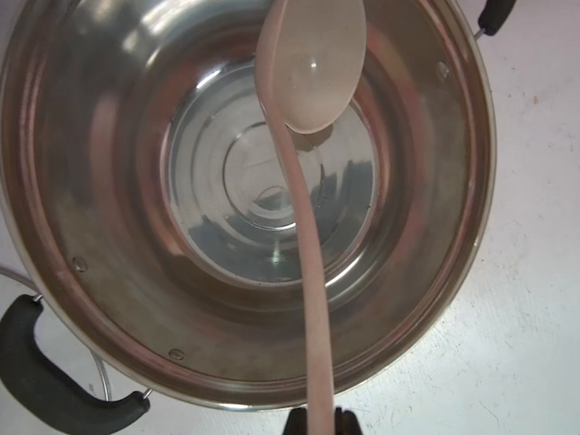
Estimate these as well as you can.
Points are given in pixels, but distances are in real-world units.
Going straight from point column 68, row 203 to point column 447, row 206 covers 23.7 cm.
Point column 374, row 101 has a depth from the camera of 28.7 cm.
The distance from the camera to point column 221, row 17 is 24.4 cm.
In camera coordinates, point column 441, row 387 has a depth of 31.6 cm.
